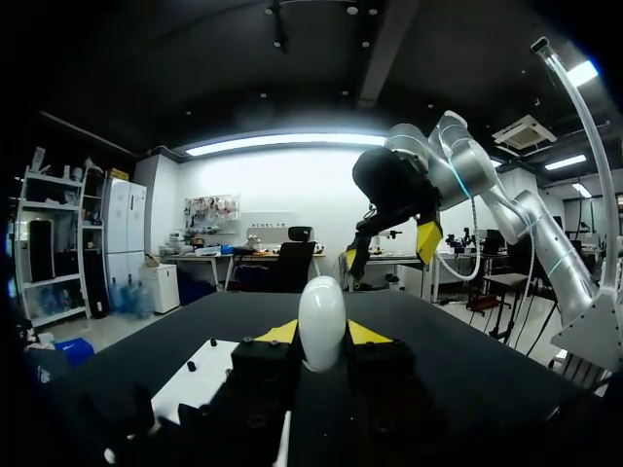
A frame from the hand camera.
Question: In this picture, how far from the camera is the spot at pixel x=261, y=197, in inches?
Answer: About 121.9 inches from the camera.

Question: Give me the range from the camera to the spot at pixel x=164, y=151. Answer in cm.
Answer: 252.1 centimetres from the camera.

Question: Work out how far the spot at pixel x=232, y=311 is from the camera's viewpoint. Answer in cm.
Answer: It's about 46.5 centimetres away.

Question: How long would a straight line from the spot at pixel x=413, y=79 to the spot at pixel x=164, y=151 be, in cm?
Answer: I'd say 428.6 centimetres.

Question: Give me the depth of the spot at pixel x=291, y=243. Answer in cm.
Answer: It's 201.3 centimetres away.

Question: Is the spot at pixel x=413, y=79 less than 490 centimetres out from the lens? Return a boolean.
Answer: true

